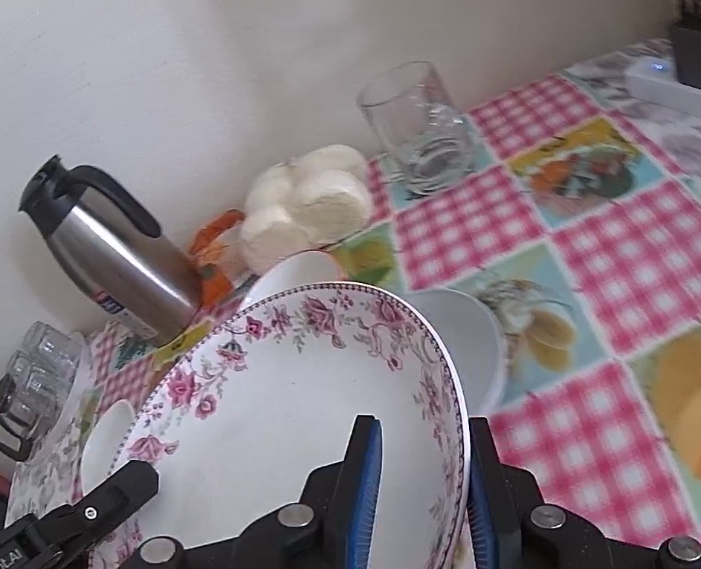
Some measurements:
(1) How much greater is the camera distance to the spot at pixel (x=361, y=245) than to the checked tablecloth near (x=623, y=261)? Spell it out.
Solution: One hundred seventy-two millimetres.
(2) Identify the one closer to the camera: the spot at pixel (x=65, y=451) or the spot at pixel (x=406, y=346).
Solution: The spot at pixel (x=406, y=346).
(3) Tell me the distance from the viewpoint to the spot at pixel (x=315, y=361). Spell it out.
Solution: One hundred ninety-six millimetres.
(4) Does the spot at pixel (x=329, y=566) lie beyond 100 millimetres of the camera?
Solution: No.
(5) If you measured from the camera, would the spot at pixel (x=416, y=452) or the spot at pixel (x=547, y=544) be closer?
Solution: The spot at pixel (x=547, y=544).
